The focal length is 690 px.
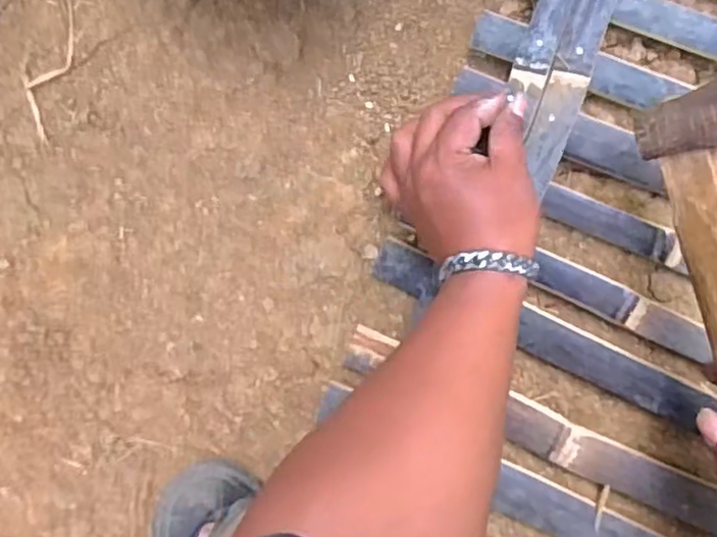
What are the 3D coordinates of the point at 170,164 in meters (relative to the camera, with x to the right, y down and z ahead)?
(-0.143, -0.084, 0.553)

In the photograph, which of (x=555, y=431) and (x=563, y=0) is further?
(x=555, y=431)

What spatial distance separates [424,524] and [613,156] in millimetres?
282

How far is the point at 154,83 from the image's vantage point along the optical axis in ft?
1.781

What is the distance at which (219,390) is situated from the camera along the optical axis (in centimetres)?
58.0

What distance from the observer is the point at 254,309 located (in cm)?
56.1

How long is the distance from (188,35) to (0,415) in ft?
1.101

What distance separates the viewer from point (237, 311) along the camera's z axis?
1.852 feet

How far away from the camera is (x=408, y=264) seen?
0.514m

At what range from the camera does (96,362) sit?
23.31 inches

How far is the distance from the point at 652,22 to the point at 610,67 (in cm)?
4.1

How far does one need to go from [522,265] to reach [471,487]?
14.1 cm

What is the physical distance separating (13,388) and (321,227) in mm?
277

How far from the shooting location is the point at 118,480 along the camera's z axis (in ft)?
1.984

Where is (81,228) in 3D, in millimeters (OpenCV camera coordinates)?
(-212, -36, 571)

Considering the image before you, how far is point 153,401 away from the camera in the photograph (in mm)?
591

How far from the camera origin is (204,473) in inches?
22.29

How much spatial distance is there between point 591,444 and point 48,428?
422mm

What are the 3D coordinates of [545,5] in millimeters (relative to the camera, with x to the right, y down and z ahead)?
(130, -183, 444)
